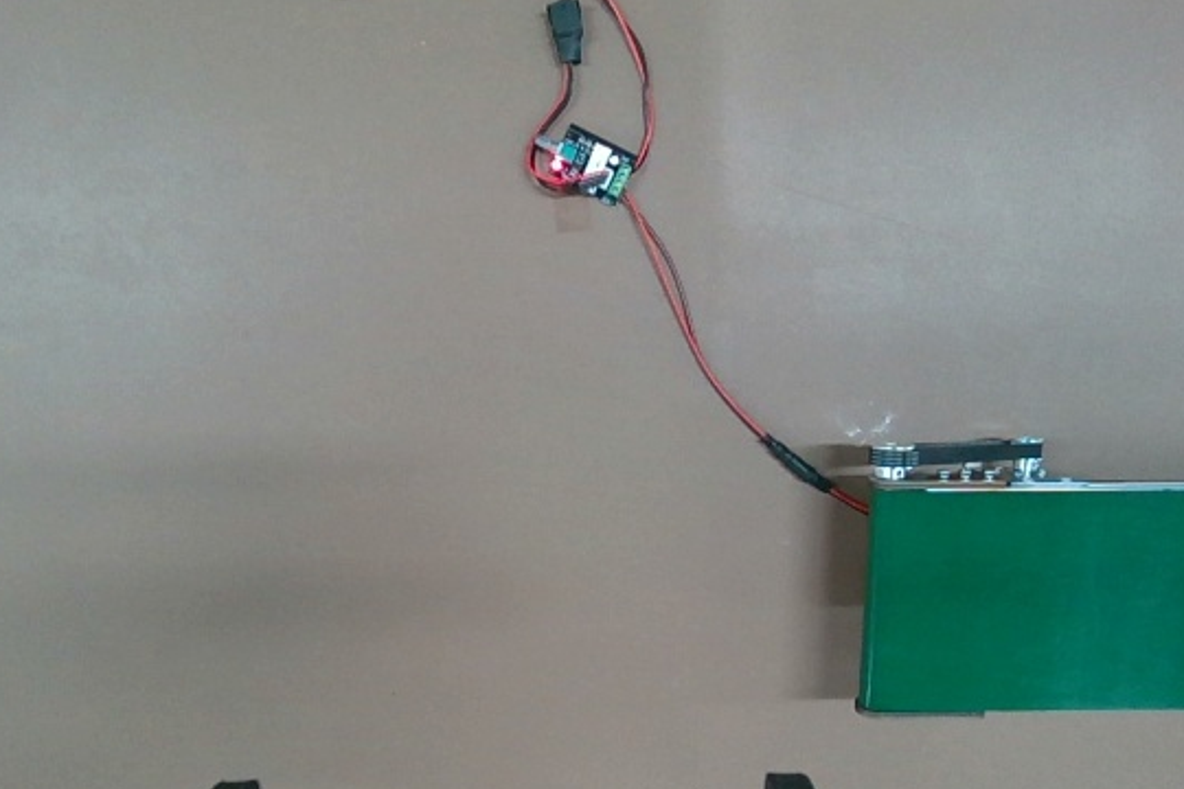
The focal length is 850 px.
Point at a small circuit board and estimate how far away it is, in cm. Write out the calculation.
Location: (593, 161)
Edges: (544, 143), (626, 181)
Apparent size = sqrt((626 - 544)^2 + (181 - 143)^2) = 90 px
Real size ≈ 5.9 cm
Distance = focal length * real size / apparent size = 850 * 5.9 / 90 = 55.7 cm
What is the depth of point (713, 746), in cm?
63.3
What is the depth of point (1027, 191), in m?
0.561
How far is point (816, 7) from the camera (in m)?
0.541
